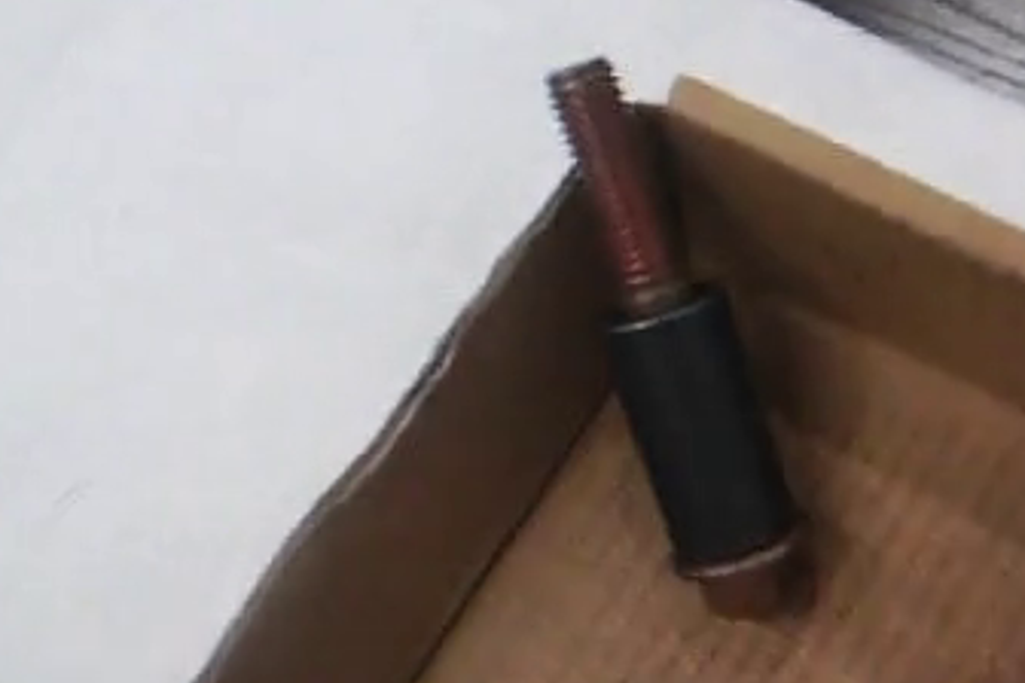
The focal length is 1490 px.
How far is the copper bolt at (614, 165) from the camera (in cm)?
20.4
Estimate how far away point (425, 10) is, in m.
0.258
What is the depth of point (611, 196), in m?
0.204
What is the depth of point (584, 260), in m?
0.209
